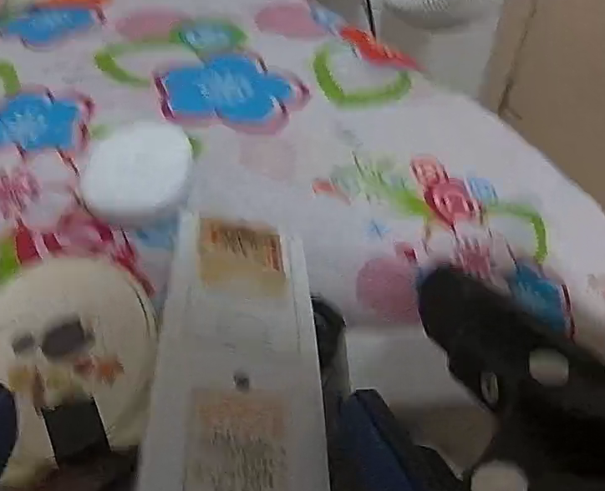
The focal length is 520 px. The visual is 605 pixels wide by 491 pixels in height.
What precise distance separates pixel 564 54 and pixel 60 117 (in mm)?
1152

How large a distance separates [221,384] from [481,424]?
0.078 metres

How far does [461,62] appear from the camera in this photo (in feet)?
3.931

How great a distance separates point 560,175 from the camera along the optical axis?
10.24 inches

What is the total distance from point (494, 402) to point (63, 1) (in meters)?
0.415

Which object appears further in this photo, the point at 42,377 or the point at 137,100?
the point at 137,100

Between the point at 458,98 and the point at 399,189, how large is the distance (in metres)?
0.100

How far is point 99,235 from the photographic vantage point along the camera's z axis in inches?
7.83

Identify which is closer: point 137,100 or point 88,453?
point 88,453

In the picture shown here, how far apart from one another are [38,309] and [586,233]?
248mm

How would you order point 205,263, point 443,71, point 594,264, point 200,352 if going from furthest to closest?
1. point 443,71
2. point 594,264
3. point 205,263
4. point 200,352

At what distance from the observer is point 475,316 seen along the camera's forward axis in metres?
0.101

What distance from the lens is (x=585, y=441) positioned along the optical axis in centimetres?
6.4

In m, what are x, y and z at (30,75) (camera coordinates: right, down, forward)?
(-0.165, -0.109, 0.276)

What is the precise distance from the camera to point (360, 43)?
32.6 cm

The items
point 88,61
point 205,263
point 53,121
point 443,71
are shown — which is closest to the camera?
point 205,263

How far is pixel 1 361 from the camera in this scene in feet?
0.470

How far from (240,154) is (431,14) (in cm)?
52.7

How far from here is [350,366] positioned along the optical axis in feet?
0.440

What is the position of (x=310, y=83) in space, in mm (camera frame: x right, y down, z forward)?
(7, -92, 285)

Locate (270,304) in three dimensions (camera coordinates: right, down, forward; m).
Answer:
(-0.009, 0.017, 0.150)

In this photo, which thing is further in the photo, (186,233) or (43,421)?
(186,233)

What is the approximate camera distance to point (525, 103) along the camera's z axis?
3.923 feet
